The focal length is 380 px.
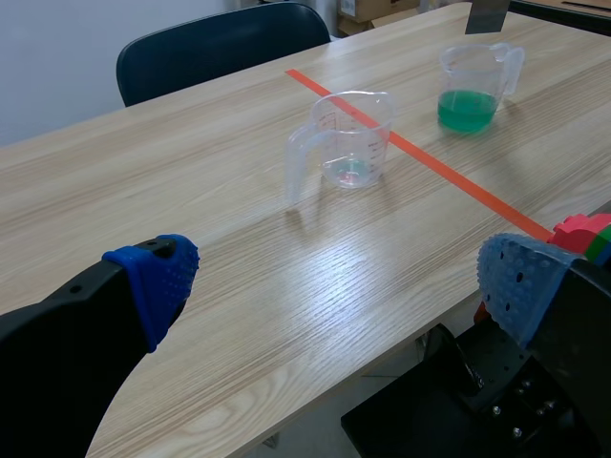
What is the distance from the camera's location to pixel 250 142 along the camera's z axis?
0.534 meters

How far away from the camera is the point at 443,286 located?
34.3 centimetres

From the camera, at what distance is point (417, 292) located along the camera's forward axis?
13.41 inches

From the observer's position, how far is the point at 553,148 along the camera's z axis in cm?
47.1

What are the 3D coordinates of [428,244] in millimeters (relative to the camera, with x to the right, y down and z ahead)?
(120, 8, 378)

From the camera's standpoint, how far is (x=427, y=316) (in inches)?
12.75

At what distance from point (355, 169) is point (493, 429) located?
354 millimetres

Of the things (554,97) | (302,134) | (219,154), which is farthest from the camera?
(554,97)

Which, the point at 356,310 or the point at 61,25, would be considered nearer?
the point at 356,310

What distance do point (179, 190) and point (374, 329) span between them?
0.299 metres

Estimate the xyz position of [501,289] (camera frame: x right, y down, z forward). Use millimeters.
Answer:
(51, 14, 99)

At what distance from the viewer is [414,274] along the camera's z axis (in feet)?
1.166

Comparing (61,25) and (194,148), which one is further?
(61,25)

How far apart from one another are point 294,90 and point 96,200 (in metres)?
0.359

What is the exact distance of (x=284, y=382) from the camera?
29.4cm

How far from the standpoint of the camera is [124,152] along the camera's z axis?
542 millimetres

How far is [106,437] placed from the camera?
275 mm

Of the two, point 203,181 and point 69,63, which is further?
point 69,63

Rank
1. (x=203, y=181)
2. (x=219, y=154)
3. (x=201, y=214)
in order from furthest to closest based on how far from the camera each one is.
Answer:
(x=219, y=154) > (x=203, y=181) > (x=201, y=214)

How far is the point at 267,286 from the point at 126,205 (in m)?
0.227

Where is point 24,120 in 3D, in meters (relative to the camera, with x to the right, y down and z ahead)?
(-0.577, -0.236, 0.753)

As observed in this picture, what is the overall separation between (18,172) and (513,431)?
2.411 feet

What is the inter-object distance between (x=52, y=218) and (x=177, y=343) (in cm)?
26.5
